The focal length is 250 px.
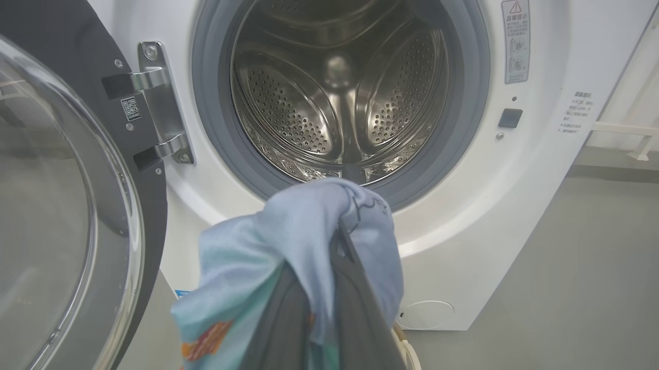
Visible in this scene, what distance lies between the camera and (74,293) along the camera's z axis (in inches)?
7.98

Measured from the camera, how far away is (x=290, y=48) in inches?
21.02

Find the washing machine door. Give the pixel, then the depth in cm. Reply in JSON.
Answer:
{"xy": [67, 195], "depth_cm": 19.5}

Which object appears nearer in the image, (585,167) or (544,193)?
(544,193)

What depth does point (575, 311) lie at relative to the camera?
561 millimetres

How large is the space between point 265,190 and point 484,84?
0.958 ft

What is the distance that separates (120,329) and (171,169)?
20.4cm

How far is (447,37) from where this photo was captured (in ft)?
0.843

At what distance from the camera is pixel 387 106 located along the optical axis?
23.84 inches

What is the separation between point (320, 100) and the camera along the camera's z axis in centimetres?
59.8

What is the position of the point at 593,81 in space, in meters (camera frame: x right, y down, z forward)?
(0.274, -0.100, 0.244)

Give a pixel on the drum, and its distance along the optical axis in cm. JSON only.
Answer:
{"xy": [329, 102], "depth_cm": 59.9}

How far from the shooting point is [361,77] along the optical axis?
566mm

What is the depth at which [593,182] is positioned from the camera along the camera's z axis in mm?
1097

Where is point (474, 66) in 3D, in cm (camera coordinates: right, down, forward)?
(15.2, -11.7, 25.7)

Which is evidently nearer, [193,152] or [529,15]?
[529,15]

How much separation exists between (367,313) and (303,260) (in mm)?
22

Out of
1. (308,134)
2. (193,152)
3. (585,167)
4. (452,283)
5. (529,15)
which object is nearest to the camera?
(529,15)

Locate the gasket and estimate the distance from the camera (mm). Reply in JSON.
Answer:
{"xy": [230, 146], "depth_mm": 314}

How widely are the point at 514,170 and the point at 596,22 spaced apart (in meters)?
0.166
